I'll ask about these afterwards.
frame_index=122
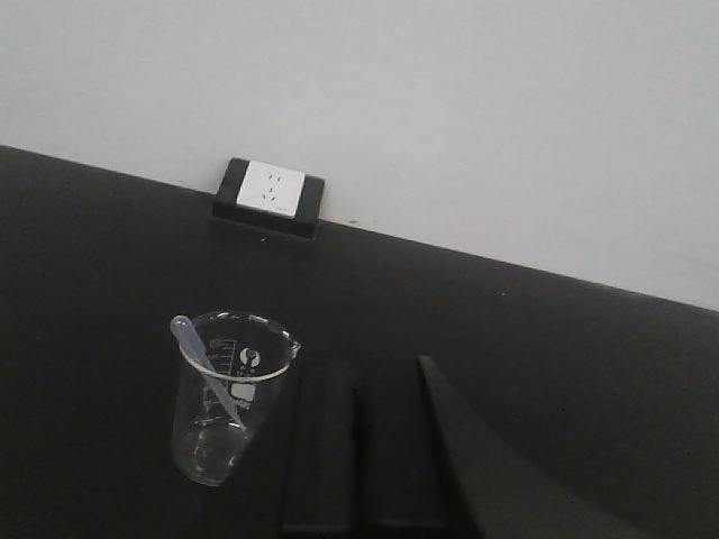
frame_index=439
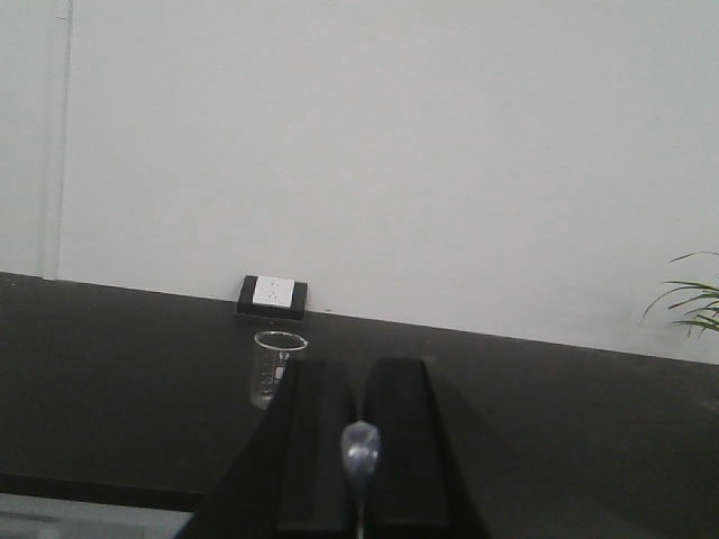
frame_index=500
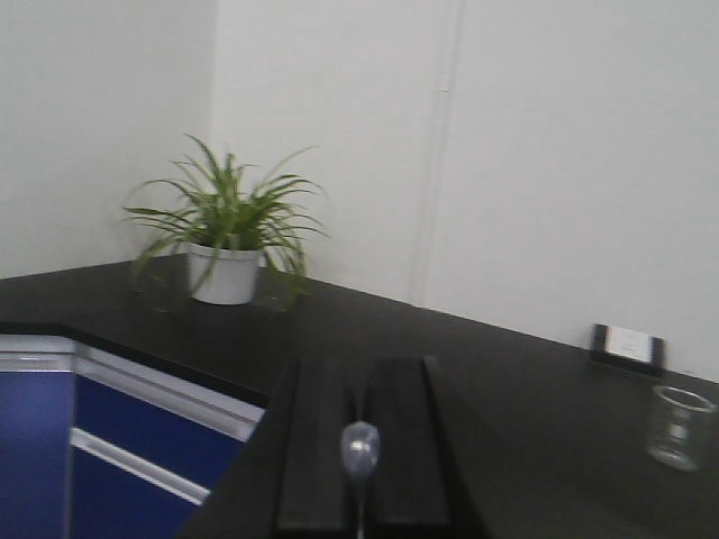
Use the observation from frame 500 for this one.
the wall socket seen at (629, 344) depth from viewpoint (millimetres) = 1265
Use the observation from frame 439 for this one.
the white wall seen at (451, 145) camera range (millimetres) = 1295
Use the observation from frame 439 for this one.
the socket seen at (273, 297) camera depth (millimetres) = 1273
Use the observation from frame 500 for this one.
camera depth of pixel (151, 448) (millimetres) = 953
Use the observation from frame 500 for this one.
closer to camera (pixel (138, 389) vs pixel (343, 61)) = pixel (138, 389)
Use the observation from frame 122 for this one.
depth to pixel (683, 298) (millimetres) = 945
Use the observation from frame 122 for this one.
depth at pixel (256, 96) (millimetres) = 818
